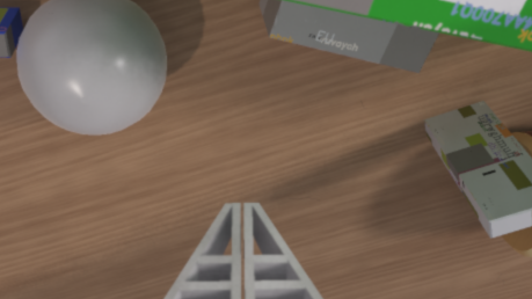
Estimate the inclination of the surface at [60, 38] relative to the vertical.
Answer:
41 deg
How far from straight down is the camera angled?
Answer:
37 deg
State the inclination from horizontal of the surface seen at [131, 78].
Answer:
37 deg
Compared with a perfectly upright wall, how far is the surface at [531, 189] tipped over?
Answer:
0 deg
